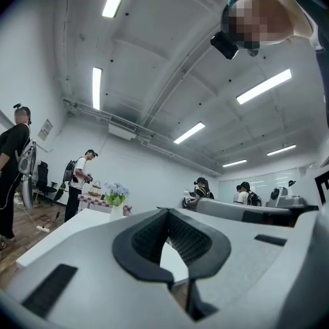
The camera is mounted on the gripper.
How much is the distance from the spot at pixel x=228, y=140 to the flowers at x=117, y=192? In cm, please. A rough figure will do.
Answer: It's about 469 cm.
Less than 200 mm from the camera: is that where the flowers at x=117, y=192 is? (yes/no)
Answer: no
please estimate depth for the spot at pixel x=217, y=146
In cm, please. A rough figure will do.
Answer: I'd estimate 433 cm.
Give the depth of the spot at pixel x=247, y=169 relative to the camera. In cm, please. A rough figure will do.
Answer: The depth is 424 cm.
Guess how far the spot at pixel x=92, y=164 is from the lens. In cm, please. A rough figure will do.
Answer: Approximately 288 cm.
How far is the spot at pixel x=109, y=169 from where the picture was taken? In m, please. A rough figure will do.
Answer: Its depth is about 3.15 m.
